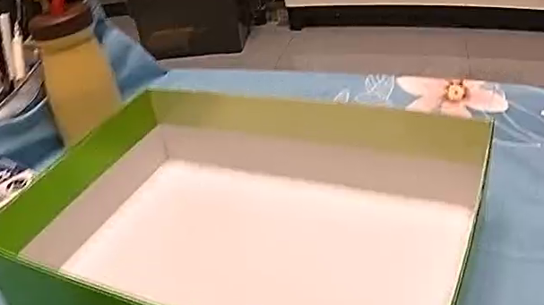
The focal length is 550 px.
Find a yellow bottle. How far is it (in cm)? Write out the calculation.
Pixel: (82, 90)
Endpoints: (44, 83), (107, 61)
Size in the image = sqrt((107 - 44)^2 + (83 - 61)^2) = 67 px
Actual size ≈ 6.3 cm
Depth = focal length * actual size / size in the image = 550 * 6.3 / 67 = 51.7 cm
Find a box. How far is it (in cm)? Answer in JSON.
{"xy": [202, 207], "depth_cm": 42.3}
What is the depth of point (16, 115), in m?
0.511
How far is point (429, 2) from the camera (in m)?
1.651
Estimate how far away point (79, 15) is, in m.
0.475
